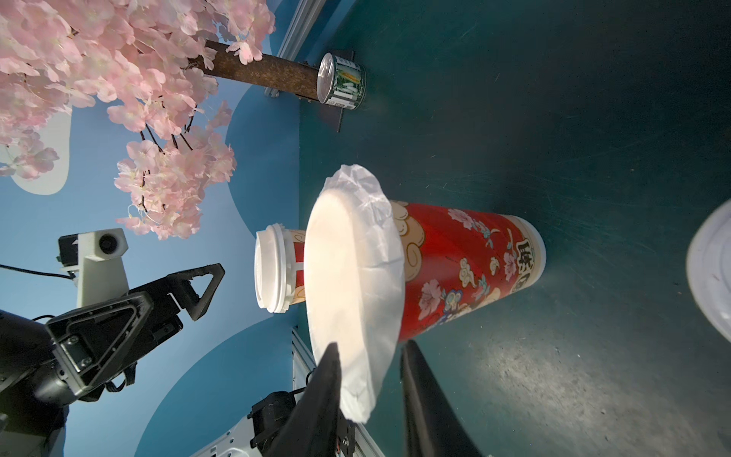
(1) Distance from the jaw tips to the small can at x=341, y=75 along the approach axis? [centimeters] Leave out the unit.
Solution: 40.8
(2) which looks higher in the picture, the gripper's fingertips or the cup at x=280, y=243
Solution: the cup at x=280, y=243
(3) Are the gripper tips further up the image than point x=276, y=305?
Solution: no
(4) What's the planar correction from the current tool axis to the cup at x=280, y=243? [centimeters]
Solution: left 8.9, then down 5.4
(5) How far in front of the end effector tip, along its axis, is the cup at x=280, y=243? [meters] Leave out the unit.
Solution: 0.161
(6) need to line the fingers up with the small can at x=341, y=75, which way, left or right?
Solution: left
